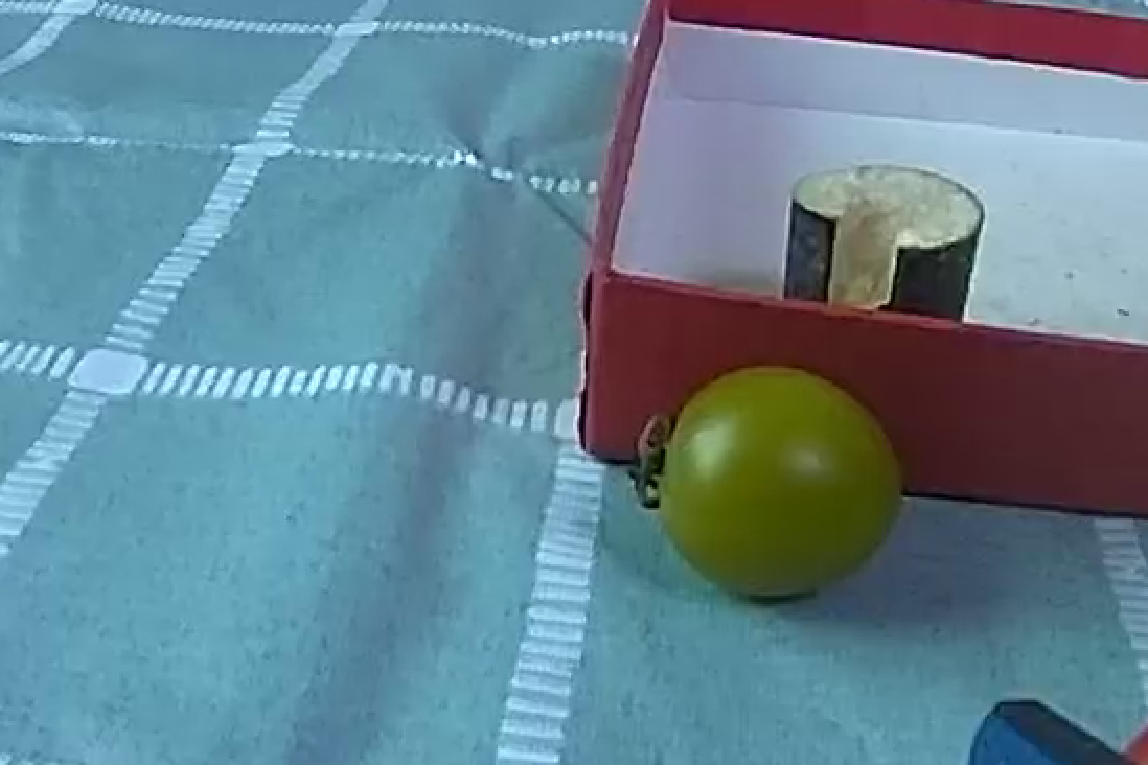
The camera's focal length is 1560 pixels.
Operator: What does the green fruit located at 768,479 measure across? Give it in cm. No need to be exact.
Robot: around 3 centimeters
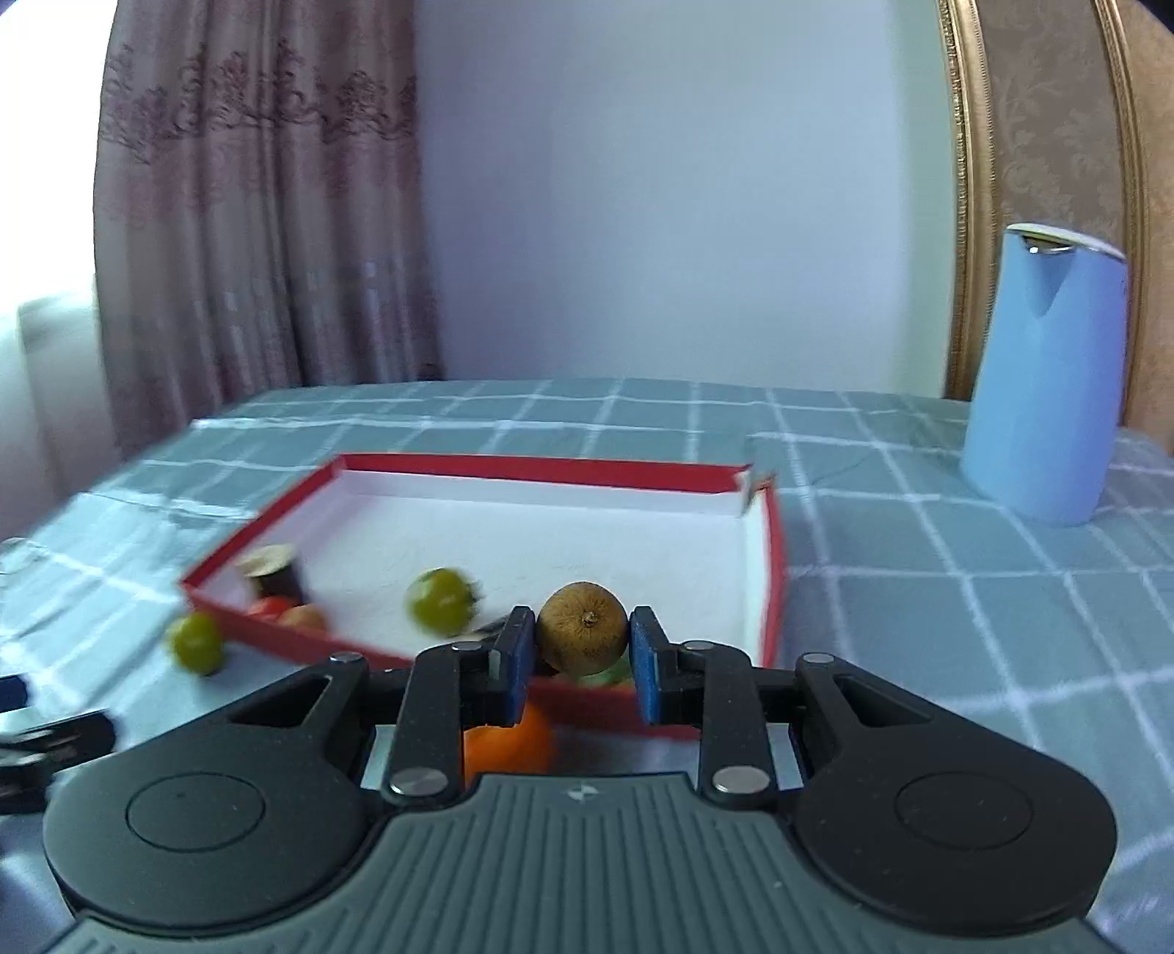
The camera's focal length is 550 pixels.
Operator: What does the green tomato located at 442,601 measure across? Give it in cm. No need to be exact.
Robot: around 3 centimeters
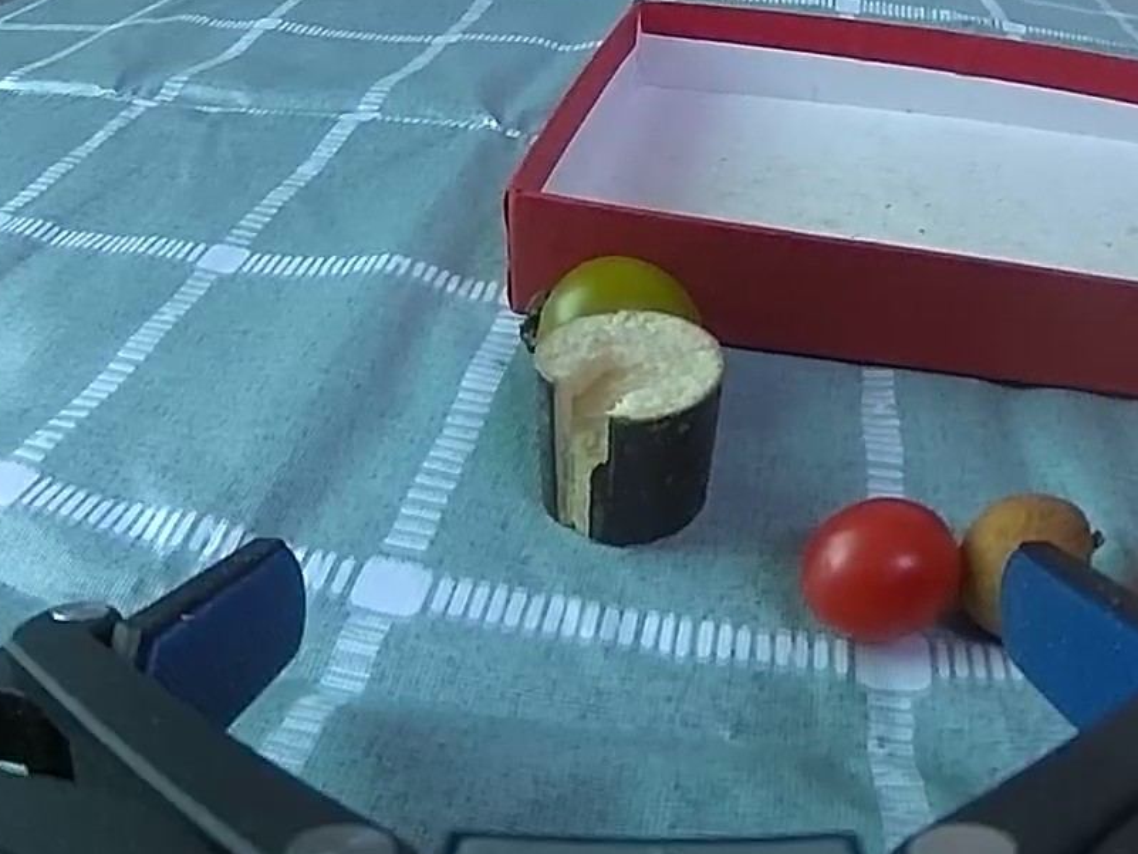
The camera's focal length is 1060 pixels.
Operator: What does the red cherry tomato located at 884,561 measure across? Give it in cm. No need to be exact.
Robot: around 3 centimeters
